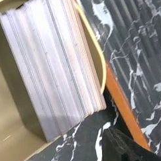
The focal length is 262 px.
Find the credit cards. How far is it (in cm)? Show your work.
Position in the image: (52, 61)
Edge pixels: (31, 0), (80, 121)
Apparent size = √((80 − 31)² + (121 − 0)²) = 131 px
True size ≈ 8.3 cm
Depth = focal length × true size ÷ apparent size = 262 × 8.3 ÷ 131 = 16.6 cm
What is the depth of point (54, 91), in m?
0.169
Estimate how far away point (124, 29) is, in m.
0.254
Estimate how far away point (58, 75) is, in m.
0.169
